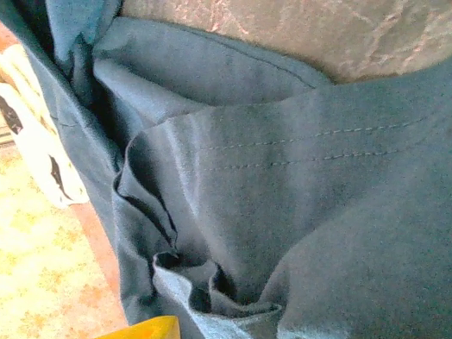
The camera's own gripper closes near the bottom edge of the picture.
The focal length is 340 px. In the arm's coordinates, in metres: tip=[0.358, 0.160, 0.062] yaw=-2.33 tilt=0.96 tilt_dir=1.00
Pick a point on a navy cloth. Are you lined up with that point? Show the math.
Navy cloth: pixel (346, 198)
Spot straight below the gripper: (238, 331)
Error right in the picture ≈ 0.002 m
Error up in the picture ≈ 0.032 m
Picture right, in the arm's axes = (cos(yaw), sin(yaw)) = (cos(-2.33), sin(-2.33)) = (-0.688, -0.725)
Picture up, in the arm's axes = (-sin(yaw), cos(yaw)) = (0.725, -0.688)
Move = error right × picture right + error up × picture up = 0.002 × (-0.688, -0.725) + 0.032 × (0.725, -0.688) = (0.022, -0.023) m
Goal = tip + move = (0.358, 0.160) + (0.022, -0.023) = (0.380, 0.137) m
Length of the move = √(0.022² + (-0.023)²) = 0.032 m
Lined up (within 0.02 m)? 0.032 ≥ 0.02, so no
